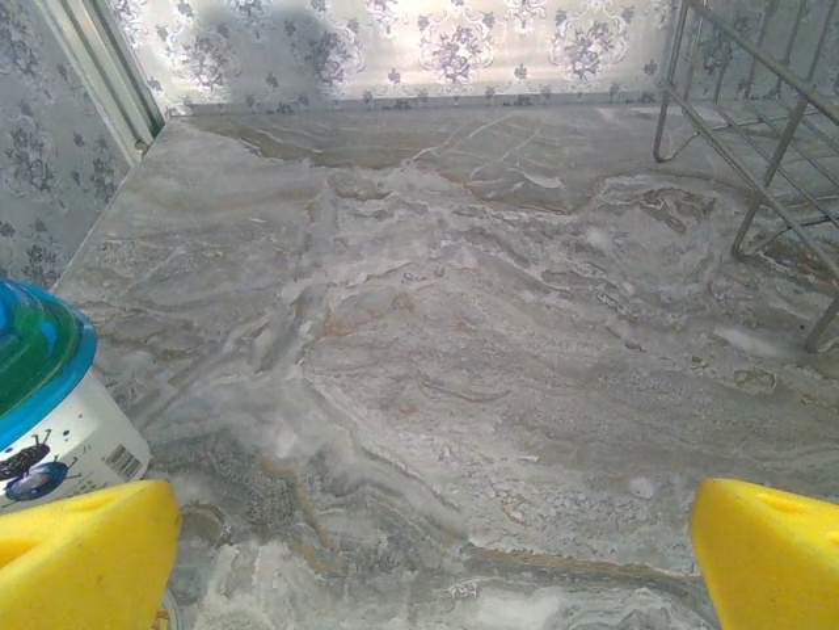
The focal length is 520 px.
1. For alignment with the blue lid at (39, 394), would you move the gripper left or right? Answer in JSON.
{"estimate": "left"}
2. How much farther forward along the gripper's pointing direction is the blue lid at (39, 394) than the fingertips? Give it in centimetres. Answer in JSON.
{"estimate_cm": 8.0}
